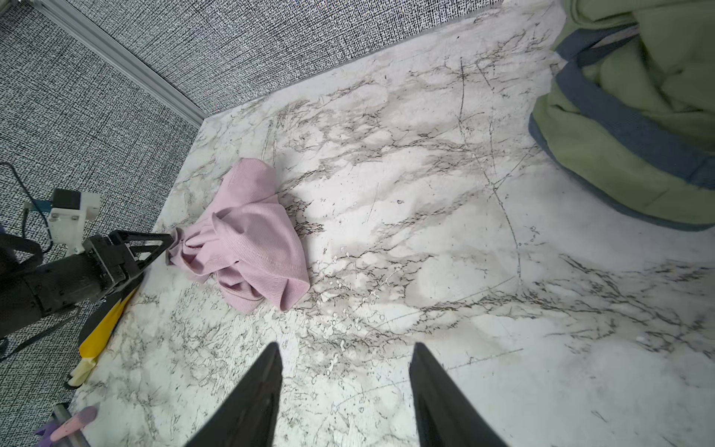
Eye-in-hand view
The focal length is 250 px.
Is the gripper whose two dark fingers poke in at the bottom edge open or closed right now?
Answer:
It is open, with a wide gap between its two fingers.
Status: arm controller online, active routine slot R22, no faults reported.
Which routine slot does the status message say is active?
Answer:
Slot R22
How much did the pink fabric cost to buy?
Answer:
I can't tell its price from a photo.
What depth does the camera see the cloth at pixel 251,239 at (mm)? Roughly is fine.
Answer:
About 311 millimeters.
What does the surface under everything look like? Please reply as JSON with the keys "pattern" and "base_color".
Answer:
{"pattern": "marble-like veins", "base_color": "white"}
